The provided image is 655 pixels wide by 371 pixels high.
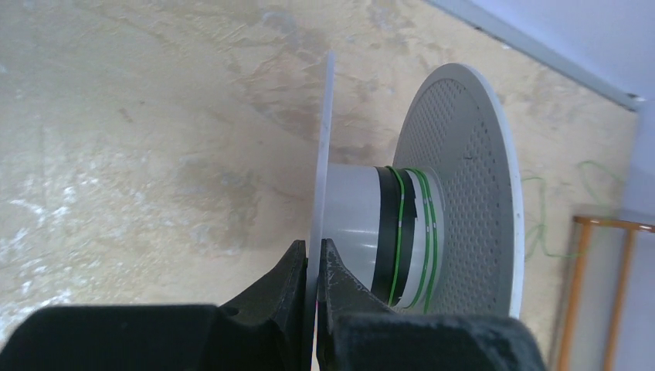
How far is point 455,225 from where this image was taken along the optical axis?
14.8 cm

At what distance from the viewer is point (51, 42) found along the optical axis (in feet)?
0.738

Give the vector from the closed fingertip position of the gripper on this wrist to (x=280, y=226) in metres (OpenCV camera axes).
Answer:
(-0.042, 0.011, 0.169)

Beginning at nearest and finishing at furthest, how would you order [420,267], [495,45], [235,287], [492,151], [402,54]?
[492,151], [420,267], [235,287], [402,54], [495,45]

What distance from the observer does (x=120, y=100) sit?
0.247 m

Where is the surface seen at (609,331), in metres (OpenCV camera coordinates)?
(0.538, 0.279, 0.639)

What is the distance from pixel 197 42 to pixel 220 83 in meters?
0.035

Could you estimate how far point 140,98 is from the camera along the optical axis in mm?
253

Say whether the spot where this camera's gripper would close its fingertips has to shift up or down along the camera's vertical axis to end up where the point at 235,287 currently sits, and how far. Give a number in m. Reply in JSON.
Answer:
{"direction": "down", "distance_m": 0.065}

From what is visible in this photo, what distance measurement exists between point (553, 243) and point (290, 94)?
501 millimetres

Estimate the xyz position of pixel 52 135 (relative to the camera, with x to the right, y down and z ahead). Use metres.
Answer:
(-0.196, -0.037, 0.230)

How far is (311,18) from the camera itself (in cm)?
30.9

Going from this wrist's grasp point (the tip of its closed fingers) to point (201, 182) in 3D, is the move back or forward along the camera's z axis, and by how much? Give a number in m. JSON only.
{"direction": "forward", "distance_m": 0.132}

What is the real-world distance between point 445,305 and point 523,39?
0.463 m

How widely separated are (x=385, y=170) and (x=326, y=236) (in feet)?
0.171

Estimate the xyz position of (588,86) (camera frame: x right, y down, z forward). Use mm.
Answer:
(436, -174, 558)

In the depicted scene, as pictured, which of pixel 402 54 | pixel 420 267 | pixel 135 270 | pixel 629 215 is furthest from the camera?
pixel 629 215

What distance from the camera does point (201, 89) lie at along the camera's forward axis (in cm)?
27.2

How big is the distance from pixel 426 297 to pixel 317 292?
8.5 cm

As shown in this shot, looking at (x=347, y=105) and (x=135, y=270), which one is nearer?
(x=135, y=270)

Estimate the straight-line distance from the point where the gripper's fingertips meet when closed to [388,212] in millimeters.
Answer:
38

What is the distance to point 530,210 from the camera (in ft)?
1.657

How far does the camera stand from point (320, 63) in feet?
1.045

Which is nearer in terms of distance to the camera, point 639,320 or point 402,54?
point 402,54

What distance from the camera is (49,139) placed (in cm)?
23.0

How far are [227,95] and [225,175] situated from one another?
6.9 centimetres

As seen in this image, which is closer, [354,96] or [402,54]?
[354,96]
